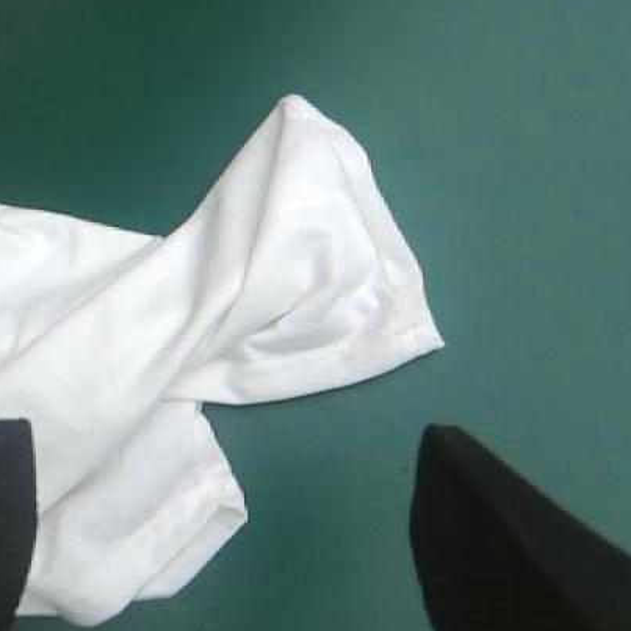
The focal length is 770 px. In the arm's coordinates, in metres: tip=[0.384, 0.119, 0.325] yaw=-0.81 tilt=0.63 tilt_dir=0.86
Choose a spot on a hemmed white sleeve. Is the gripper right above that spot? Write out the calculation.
Hemmed white sleeve: pixel (345, 288)
Where the gripper would land: (254, 483)
Offset right in the picture ~ 0.042 m
Offset up in the picture ~ 0.089 m
Picture right, in the arm's axes = (cos(yaw), sin(yaw)) = (cos(-0.81), sin(-0.81)) = (0.689, -0.724)
Picture up, in the arm's axes = (-sin(yaw), cos(yaw)) = (0.724, 0.689)
Move = offset right * picture right + offset up * picture up = 0.042 * (0.689, -0.724) + 0.089 * (0.724, 0.689) = (0.093, 0.031) m
Goal = tip + move = (0.384, 0.119) + (0.093, 0.031) = (0.477, 0.150) m
Length of the move = sqrt(0.093**2 + 0.031**2) = 0.098 m
Lined up (within 0.02 m)? 0.098 >= 0.02, so no
